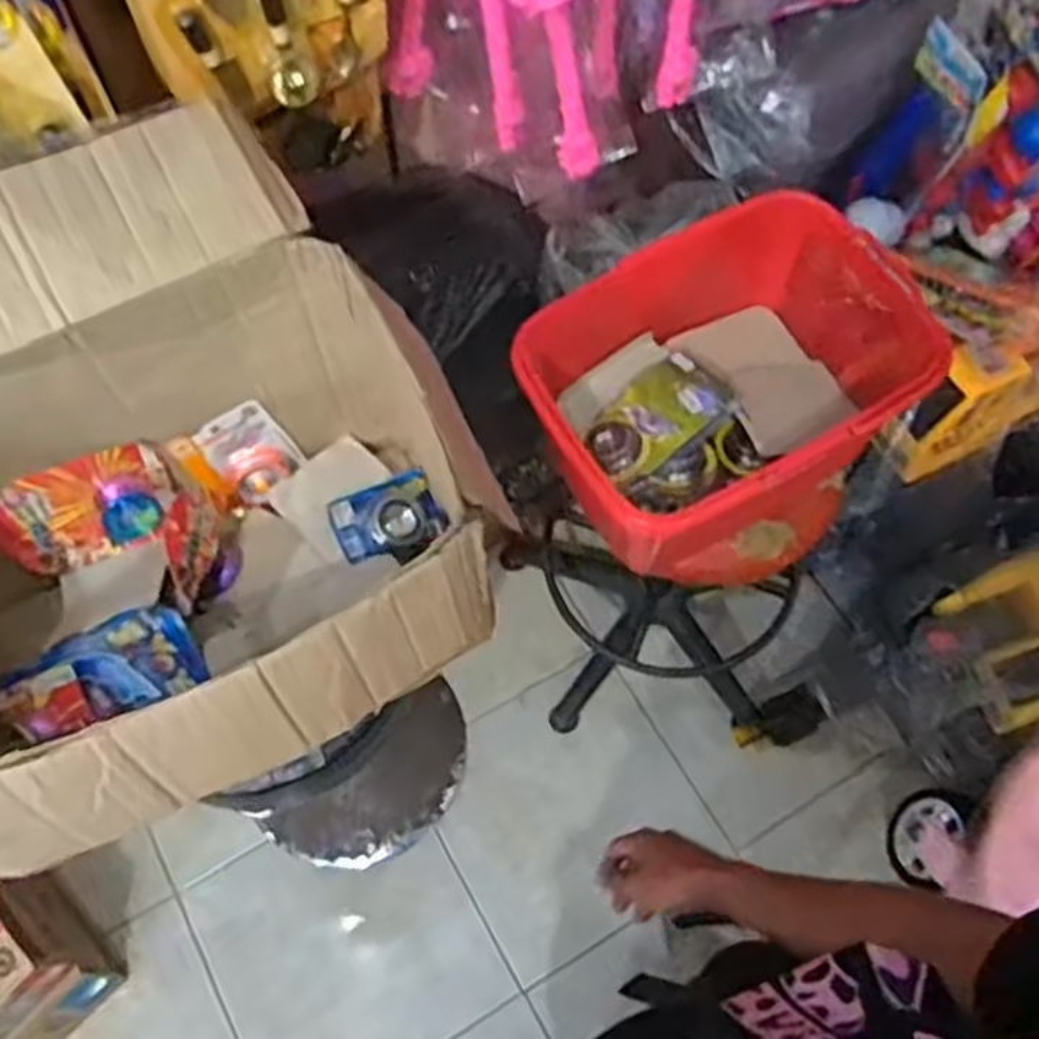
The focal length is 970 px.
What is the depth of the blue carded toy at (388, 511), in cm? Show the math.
Opposite edges: (341, 551), (443, 508)
Actual span ≈ 11.6 cm
Apparent span = √((443 - 341)² + (551 - 508)²) = 111 px
Distance = focal length · actual span / apparent span = 970 · 11.6 / 111 = 101.4 cm
